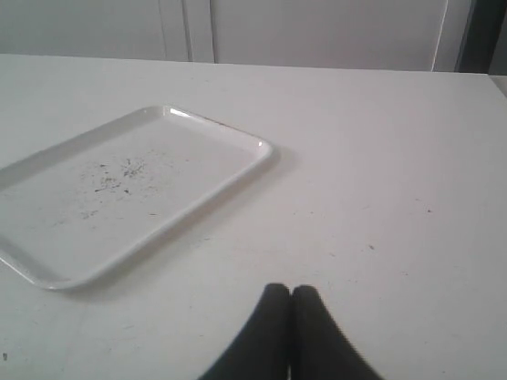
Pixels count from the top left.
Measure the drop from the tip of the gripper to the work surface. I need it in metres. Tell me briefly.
To bring its tips level with the work surface, the hand must descend 0.152 m.
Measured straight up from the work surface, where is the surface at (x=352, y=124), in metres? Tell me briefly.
The surface at (x=352, y=124) is 0.000 m above the work surface.
